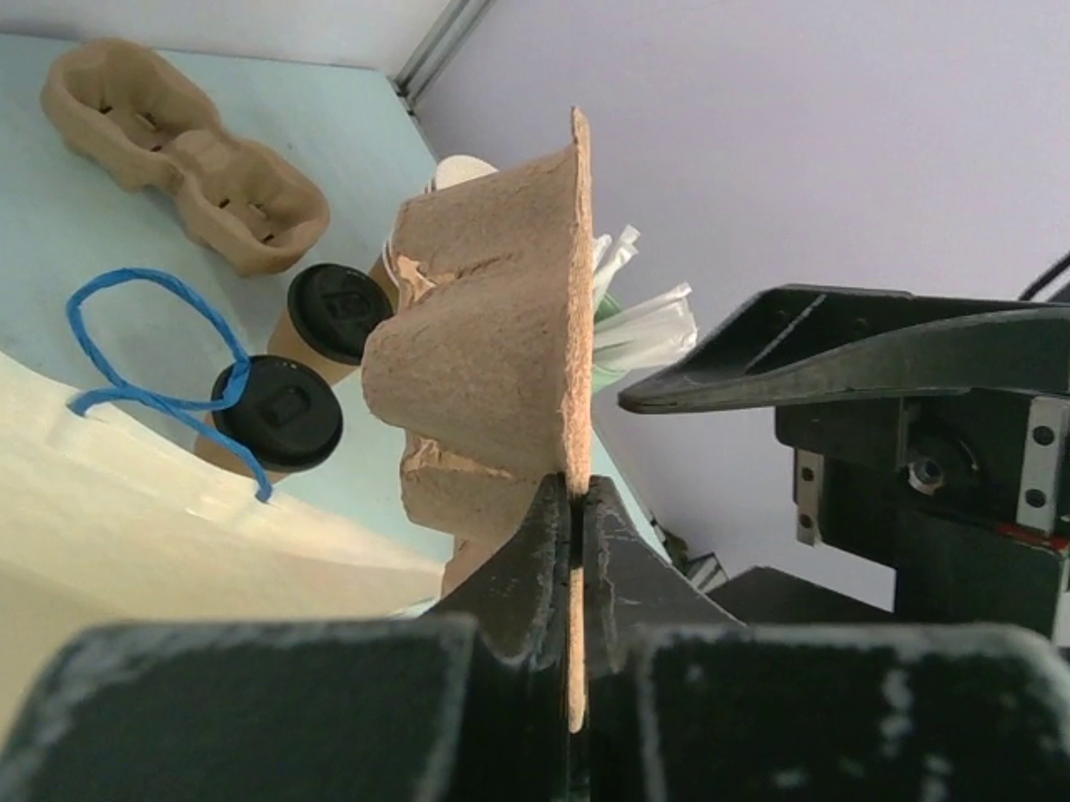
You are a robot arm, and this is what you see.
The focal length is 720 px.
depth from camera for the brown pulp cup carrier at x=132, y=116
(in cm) 59.2 cm
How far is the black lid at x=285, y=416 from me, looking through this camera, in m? 0.486 m
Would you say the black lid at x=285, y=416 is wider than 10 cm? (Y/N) N
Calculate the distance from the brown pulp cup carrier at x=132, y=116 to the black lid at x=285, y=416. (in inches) 12.6 in
